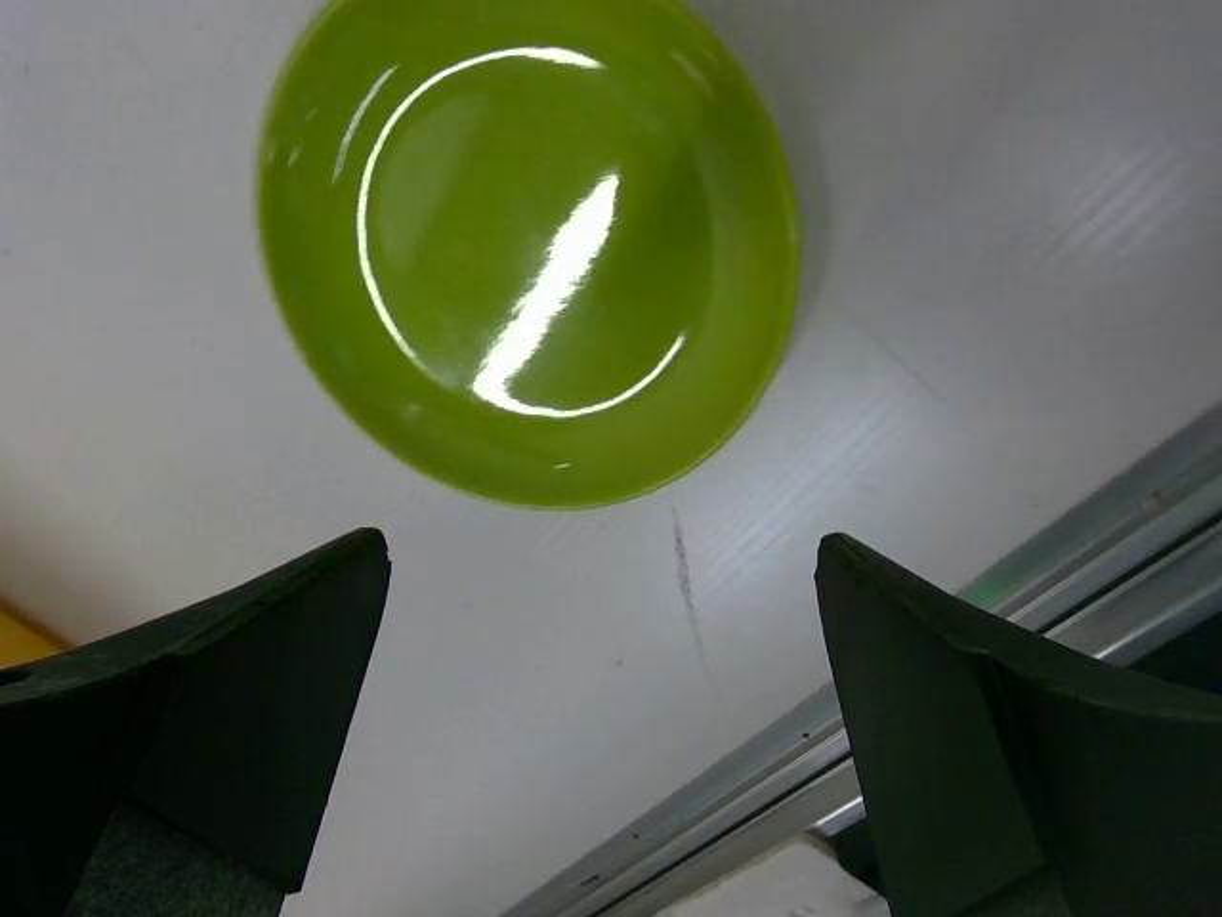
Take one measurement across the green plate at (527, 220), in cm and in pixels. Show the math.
True size ≈ 15.1 cm
Edge pixels: (264, 253), (797, 253)
Size in the image = 797 - 264 = 533 px
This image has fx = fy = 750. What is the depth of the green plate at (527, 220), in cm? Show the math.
Distance from the camera = focal length × true size / size in the image = 750 × 15.1 / 533 = 21.2 cm
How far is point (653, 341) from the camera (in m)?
0.21
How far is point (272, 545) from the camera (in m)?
0.29
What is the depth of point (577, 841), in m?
0.34
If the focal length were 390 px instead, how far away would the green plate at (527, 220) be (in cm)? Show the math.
Distance from the camera = focal length × true size / size in the image = 390 × 15.1 / 533 = 11.0 cm
